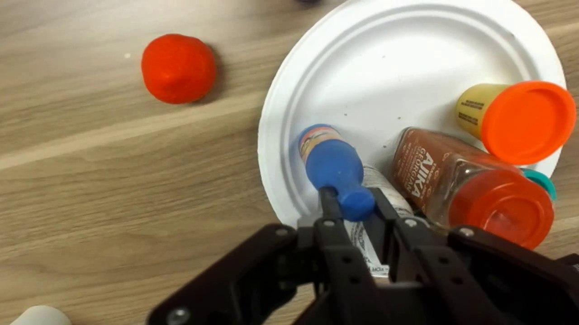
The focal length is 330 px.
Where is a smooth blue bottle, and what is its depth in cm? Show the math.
Position in the image: (333, 164)
Edge pixels: (319, 189), (357, 153)
Size in the image = √((357 - 319)² + (189 - 153)²) = 52 px
Actual size ≈ 2.9 cm
Distance from the camera = focal length · actual size / size in the image = 330 · 2.9 / 52 = 18.4 cm
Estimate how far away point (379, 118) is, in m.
0.25
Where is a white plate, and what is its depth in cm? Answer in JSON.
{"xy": [384, 68], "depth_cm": 23.6}
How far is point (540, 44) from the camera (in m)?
0.22
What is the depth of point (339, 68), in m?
0.23
